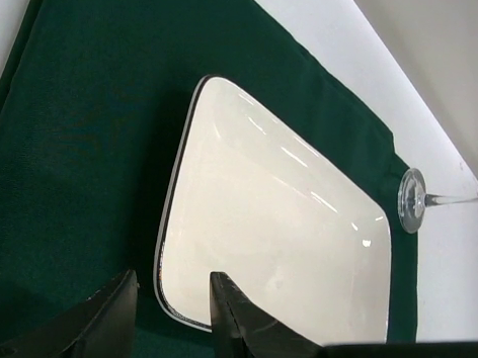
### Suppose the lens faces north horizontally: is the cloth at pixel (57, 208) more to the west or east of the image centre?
West

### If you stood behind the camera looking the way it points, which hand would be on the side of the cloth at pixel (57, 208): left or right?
Left

